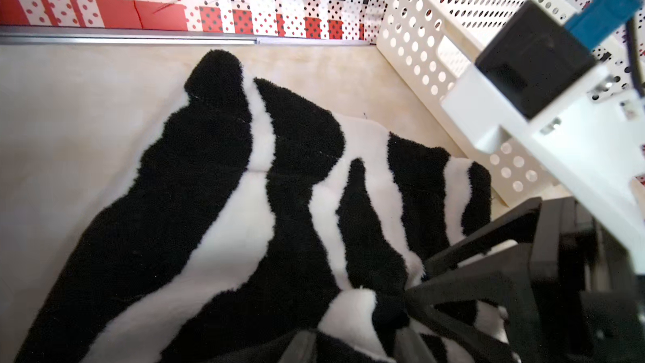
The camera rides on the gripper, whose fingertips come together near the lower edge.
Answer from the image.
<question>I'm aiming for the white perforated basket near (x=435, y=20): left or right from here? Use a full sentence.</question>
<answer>To bring the tool in line with the white perforated basket near (x=435, y=20), nudge it right.</answer>
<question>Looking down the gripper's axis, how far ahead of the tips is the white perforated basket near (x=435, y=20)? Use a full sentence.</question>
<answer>The white perforated basket near (x=435, y=20) lies ahead of the gripper tips, along the gripper axis, by 228mm.</answer>
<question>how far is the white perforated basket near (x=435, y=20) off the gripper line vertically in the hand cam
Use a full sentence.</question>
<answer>The TCP, moving up or down in the tool frame to center on the white perforated basket near (x=435, y=20), needs to go 108mm up.</answer>
